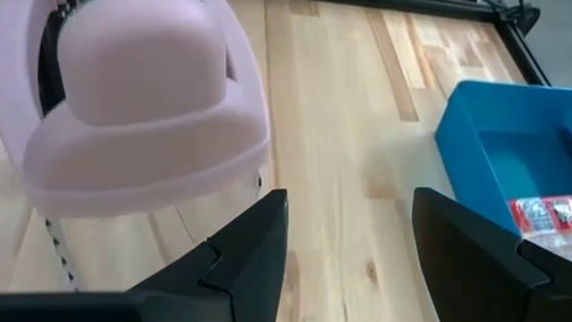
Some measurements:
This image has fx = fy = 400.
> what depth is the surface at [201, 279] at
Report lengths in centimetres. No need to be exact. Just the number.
6
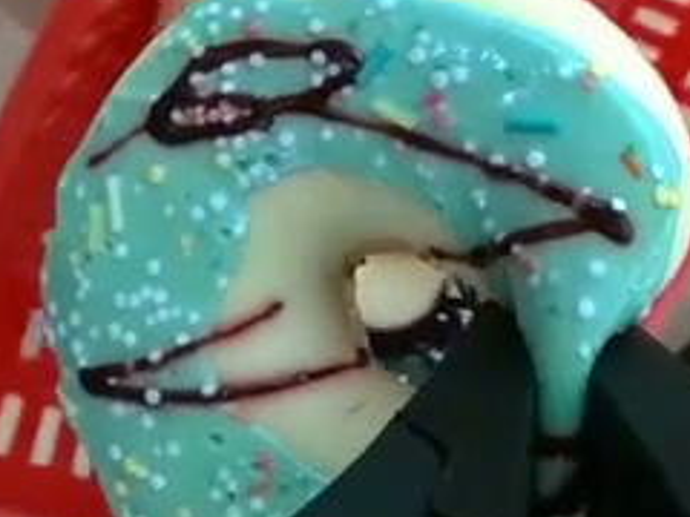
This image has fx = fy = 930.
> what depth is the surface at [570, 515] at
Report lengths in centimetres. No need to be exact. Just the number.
9
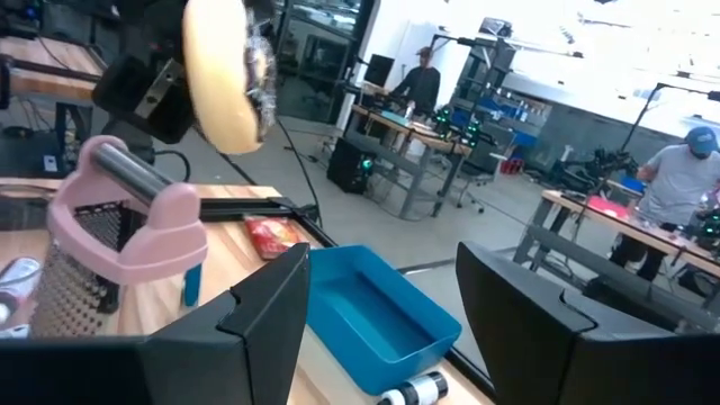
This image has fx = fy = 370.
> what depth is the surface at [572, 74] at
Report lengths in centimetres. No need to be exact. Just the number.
465
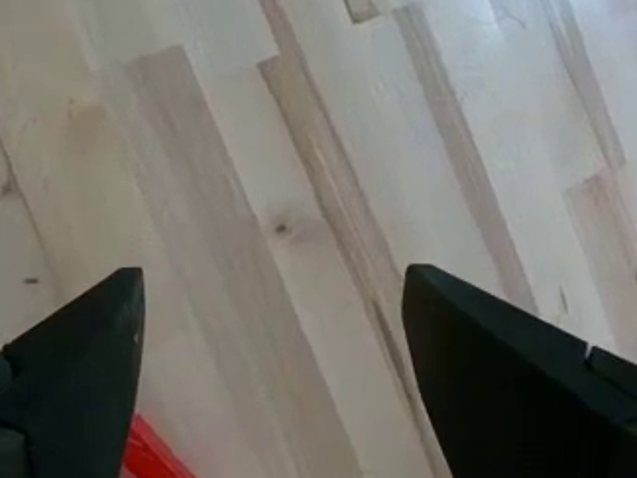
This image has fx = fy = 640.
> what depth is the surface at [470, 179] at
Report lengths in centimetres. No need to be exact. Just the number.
35
